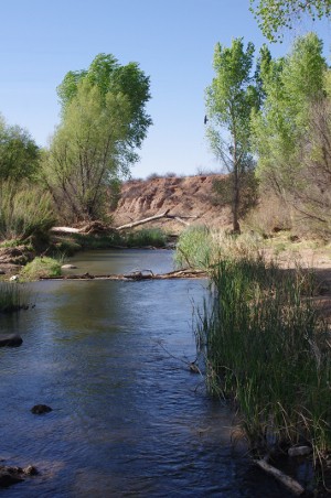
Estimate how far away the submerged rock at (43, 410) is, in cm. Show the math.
Edge pixels: (31, 412), (51, 407)
Physical size ≈ 20.4 cm
Size in pixels = √((51 - 31)² + (412 - 407)²) = 21 px
Focal length ≈ 600 px
Depth = focal length · physical size / size in pixels = 600 · 20.4 / 21 = 582.9 cm
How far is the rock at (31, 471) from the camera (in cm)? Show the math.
Edge pixels: (23, 471), (39, 471)
Physical size ≈ 12.2 cm
Size in pixels = 39 - 23 = 16 px
Depth = focal length · physical size / size in pixels = 600 · 12.2 / 16 = 457.5 cm
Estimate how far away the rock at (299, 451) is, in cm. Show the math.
Edge pixels: (287, 452), (311, 450)
Physical size ≈ 19.2 cm
Size in pixels = √((311 - 287)² + (452 - 450)²) = 24 px
Depth = focal length · physical size / size in pixels = 600 · 19.2 / 24 = 480.0 cm
